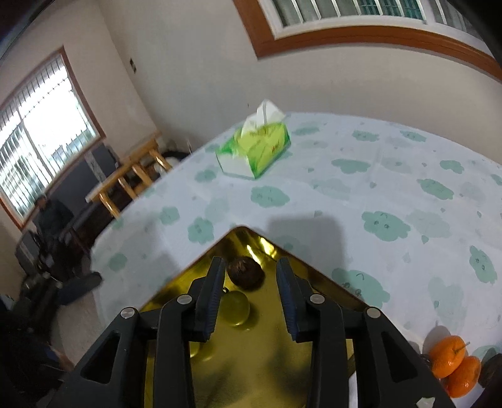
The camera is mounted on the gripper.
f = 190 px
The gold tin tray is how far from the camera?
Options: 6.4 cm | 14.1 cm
14.1 cm
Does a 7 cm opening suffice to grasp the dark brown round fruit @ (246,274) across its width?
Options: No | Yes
Yes
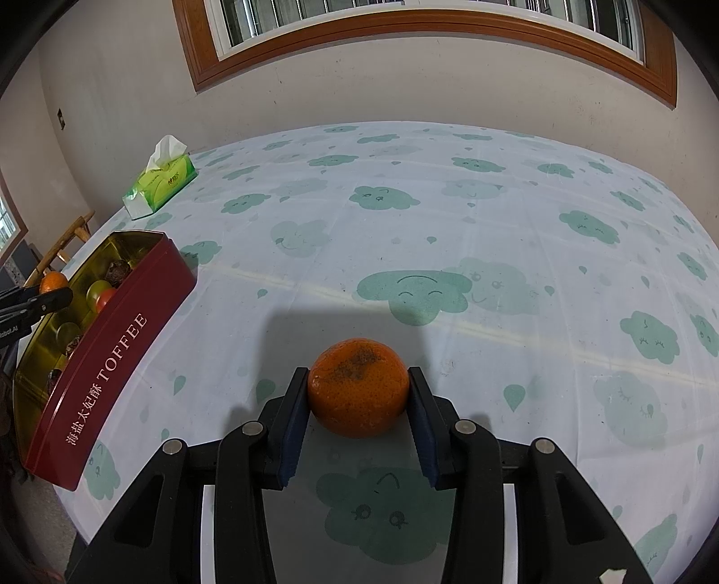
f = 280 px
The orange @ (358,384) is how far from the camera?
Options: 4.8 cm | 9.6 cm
9.6 cm
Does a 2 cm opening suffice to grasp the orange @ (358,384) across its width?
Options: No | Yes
No
